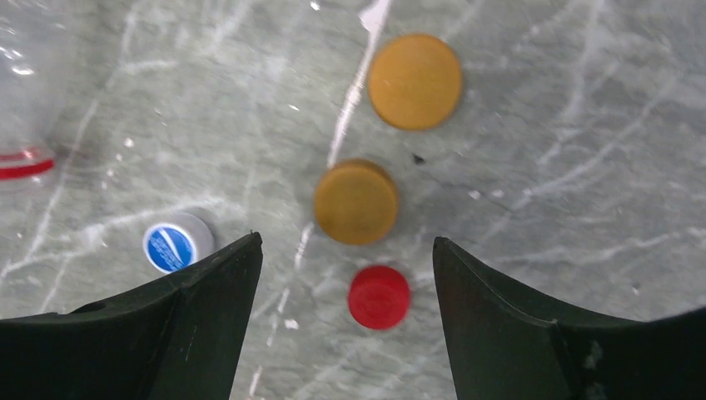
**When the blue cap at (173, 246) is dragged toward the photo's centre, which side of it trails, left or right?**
Left

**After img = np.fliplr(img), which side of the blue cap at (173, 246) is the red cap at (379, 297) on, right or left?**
Left

